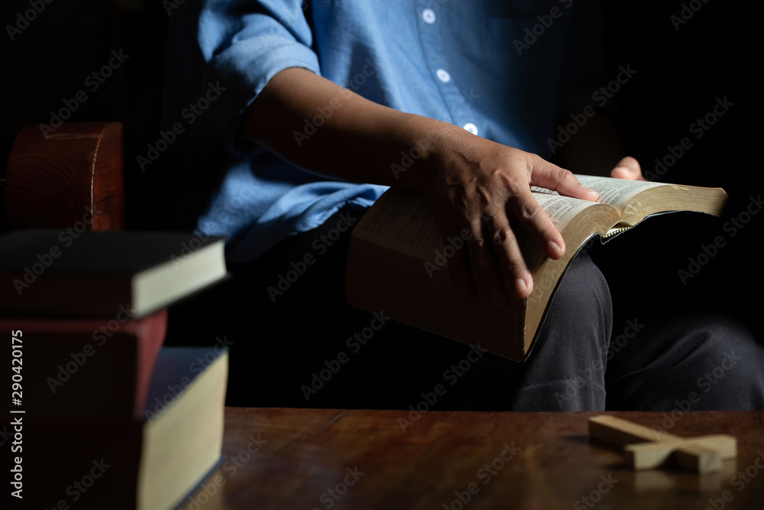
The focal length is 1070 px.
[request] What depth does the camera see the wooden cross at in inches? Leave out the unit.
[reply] 23.1
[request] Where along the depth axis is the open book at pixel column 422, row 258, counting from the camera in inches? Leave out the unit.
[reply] 30.3
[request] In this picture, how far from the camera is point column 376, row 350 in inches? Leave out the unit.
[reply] 35.1
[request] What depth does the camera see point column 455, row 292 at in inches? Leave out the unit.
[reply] 30.3
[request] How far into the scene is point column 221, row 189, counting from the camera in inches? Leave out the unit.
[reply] 37.6
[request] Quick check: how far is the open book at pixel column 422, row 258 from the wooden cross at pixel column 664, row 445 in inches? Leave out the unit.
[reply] 9.7
